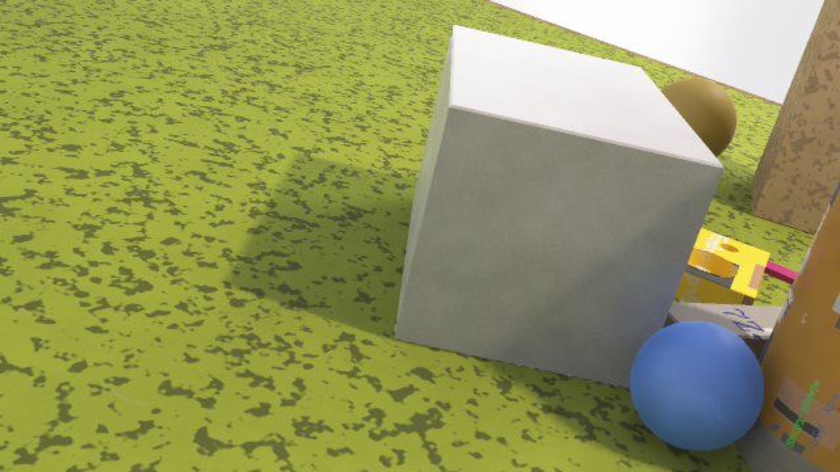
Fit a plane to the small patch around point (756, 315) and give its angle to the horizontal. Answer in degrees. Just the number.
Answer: 0
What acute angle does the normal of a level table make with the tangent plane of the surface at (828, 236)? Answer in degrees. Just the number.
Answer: 0
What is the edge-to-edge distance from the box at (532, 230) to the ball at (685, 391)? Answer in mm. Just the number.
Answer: 4
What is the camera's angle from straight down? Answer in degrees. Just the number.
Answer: 66
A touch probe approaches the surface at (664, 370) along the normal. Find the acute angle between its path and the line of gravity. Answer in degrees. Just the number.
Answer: 65
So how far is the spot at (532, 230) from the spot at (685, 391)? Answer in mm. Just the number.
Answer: 67
